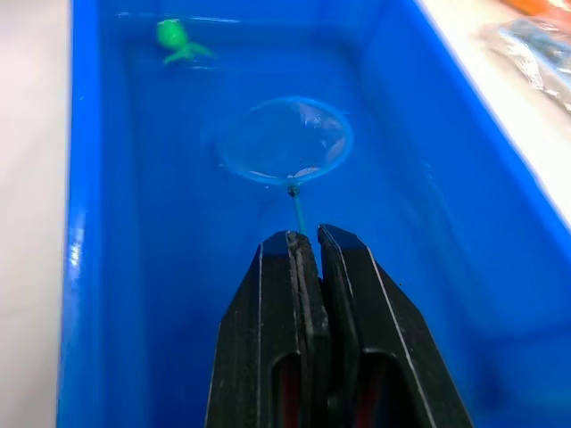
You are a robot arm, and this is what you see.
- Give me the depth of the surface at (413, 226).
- From where the picture was taken, the surface at (413, 226) is about 20.0 centimeters away.
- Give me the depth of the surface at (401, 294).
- From where the picture was taken, the surface at (401, 294) is about 6.5 centimeters away.
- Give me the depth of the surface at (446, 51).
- From where the picture was taken, the surface at (446, 51) is about 19.2 centimeters away.
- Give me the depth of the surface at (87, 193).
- From where the picture was taken, the surface at (87, 193) is about 11.3 centimeters away.
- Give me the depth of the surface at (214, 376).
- From where the picture was taken, the surface at (214, 376) is about 5.5 centimeters away.
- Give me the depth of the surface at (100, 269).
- From where the picture was taken, the surface at (100, 269) is about 10.5 centimeters away.
